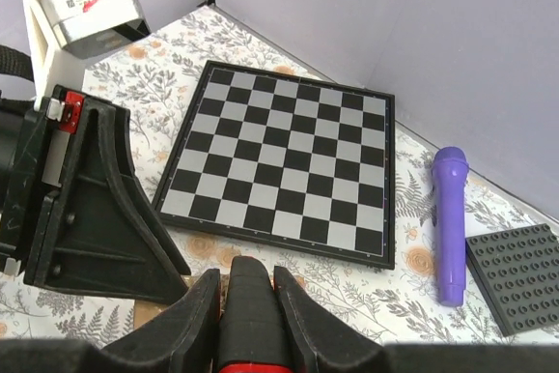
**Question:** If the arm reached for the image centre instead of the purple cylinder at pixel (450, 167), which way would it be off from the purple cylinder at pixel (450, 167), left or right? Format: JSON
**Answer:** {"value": "left"}

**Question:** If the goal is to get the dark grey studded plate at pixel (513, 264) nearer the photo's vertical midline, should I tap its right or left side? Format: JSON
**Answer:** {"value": "right"}

